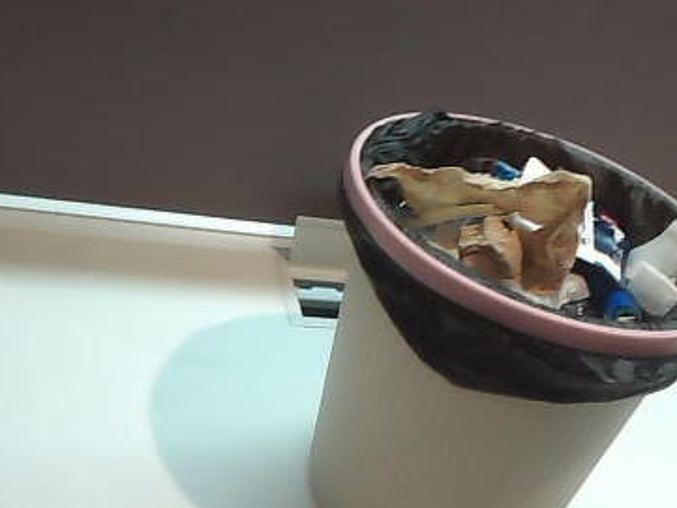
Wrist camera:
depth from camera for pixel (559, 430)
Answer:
Its depth is about 47.6 cm.
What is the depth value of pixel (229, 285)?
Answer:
82.9 cm from the camera.
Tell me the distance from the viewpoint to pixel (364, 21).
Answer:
That's 78.6 cm.
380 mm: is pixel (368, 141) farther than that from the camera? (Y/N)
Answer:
Y
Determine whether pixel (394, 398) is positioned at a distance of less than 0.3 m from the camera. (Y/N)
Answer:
N
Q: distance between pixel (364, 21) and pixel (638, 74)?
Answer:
Estimated: 29.6 cm.
